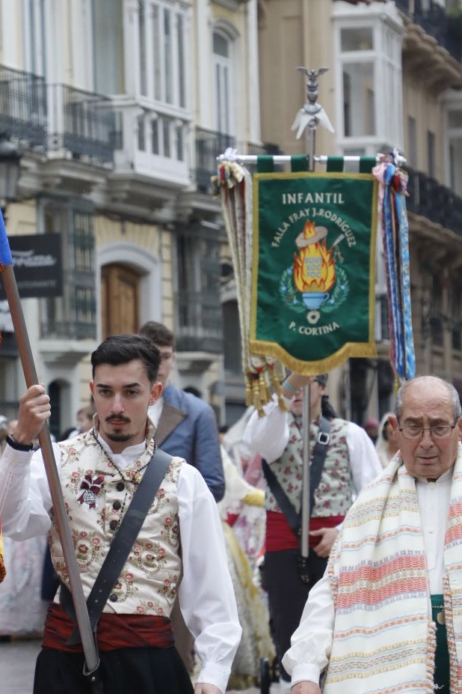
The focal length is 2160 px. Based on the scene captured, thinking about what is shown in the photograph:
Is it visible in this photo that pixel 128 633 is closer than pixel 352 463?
Yes

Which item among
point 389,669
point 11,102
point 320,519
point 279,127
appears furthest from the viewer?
point 279,127

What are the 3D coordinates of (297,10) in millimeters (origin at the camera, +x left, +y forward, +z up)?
(-1175, 37855, 5904)

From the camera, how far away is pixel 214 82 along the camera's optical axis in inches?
1317

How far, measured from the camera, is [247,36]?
3451cm

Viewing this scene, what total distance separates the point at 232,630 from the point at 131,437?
1.98 feet

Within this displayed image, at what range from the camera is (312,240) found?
10689mm

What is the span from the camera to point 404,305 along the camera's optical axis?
1059cm

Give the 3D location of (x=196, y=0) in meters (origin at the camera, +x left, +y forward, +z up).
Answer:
(0.51, 32.27, 5.18)

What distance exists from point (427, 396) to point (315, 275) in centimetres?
494

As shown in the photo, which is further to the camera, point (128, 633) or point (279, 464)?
point (279, 464)

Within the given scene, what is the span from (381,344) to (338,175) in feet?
93.3

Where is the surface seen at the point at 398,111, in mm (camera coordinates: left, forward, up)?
(-3102, 40114, 4372)

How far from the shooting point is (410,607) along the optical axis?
5.59 m

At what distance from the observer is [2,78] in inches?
1014

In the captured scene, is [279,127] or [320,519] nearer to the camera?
[320,519]

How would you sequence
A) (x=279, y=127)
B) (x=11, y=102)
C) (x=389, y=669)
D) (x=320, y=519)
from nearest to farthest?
(x=389, y=669) → (x=320, y=519) → (x=11, y=102) → (x=279, y=127)

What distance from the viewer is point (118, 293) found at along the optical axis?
29.9 m

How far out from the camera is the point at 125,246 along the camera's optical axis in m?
29.6

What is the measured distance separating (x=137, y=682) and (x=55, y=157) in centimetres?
2081

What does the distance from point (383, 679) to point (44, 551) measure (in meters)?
11.4

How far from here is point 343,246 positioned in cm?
1072

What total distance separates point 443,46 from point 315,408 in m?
36.3
